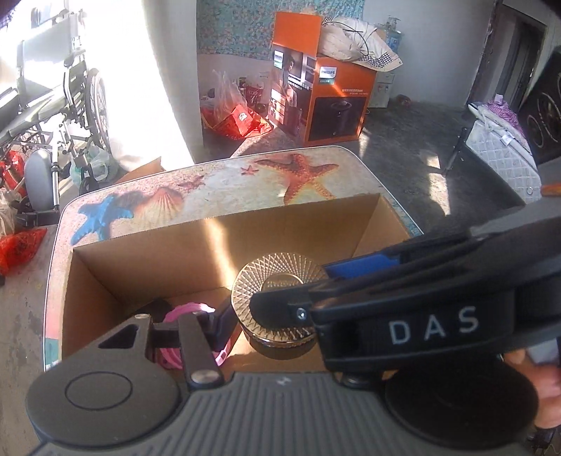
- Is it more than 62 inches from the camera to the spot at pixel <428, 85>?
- Yes.
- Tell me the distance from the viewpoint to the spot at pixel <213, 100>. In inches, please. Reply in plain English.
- The spot at pixel <213, 100> has a depth from the camera of 53.8 inches.
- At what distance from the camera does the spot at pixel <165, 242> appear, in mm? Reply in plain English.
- From the lens, the spot at pixel <165, 242> is about 224 millimetres away.
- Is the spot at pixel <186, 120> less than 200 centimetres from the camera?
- Yes.
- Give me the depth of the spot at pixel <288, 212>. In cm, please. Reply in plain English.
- Seen from the camera, the spot at pixel <288, 212> lies at a depth of 24.5 centimetres.
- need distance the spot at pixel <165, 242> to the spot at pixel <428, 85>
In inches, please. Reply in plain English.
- Straight-line distance, the spot at pixel <165, 242> to the spot at pixel <428, 85>: 127.8 inches.
